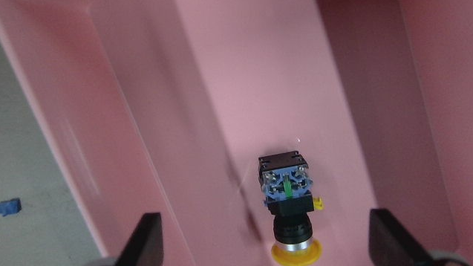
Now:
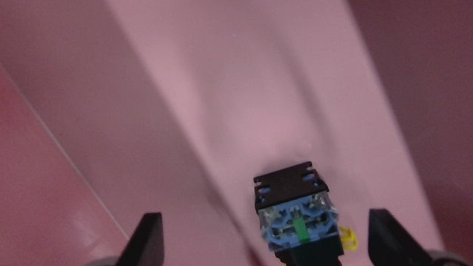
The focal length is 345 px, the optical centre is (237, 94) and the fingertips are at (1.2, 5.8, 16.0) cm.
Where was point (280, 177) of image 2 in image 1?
[277, 156]
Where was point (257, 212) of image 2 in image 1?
[261, 174]
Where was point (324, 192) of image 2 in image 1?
[305, 166]
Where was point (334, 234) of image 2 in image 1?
[309, 195]
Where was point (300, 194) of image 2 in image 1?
[290, 164]
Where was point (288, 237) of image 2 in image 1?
[279, 193]
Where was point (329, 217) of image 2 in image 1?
[307, 183]
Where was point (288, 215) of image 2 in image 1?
[281, 178]
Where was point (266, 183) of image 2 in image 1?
[267, 160]
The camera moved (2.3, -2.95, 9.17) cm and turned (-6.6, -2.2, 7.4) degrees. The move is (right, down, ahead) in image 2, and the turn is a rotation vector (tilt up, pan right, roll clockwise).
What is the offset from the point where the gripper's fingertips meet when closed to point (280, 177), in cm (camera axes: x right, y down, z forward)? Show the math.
In image 1: (277, 156)
Lens distortion: small
Corrected for the turn = (277, 156) rotated by (6.6, 2.2, -7.4) degrees = (295, 110)
Parallax in y = 110 − 177 = -67 px
Pixels from centre = 110 − 94 = 16 px
Depth = (focal length × move down − pixels from centre × move ahead) ÷ parallax = (345 × (-2.95) − 16 × 9.17) ÷ (-67) = (-1017.75 − 146.72) ÷ (-67) = -1164.47 ÷ (-67) = 17.4 cm
Right of the camera = (x − centre x) × depth ÷ focal length = (280 − 237) × 17.4 ÷ 345 = 2.2 cm
Down from the camera = (y − centre y) × depth ÷ focal length = (177 − 94) × 17.4 ÷ 345 = 4.2 cm
Offset = (right, down, depth) − fingertips = (2.2, 4.2, 17.4) − (1.2, 5.8, 16.0) = (1.0, -1.6, 1.4) cm
Between the fingers? no
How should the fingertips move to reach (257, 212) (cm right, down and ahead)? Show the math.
In image 1: (261, 174)
Lens distortion: small
Corrected for the turn = (261, 174) rotated by (6.6, 2.2, -7.4) degrees = (281, 129)
Parallax in y = 129 − 212 = -83 px
Pixels from centre = 129 − 94 = 35 px
Depth = (focal length × move down − pixels from centre × move ahead) ÷ parallax = (345 × (-2.95) − 35 × 9.17) ÷ (-83) = (-1017.75 − 320.95) ÷ (-83) = -1338.7 ÷ (-83) = 16.1 cm
Right of the camera = (x − centre x) × depth ÷ focal length = (257 − 237) × 16.1 ÷ 345 = 0.9 cm
Down from the camera = (y − centre y) × depth ÷ focal length = (212 − 94) × 16.1 ÷ 345 = 5.5 cm
Offset = (right, down, depth) − fingertips = (0.9, 5.5, 16.1) − (1.2, 5.8, 16.0) = (-0.3, -0.3, 0.1) cm
Between the fingers? yes
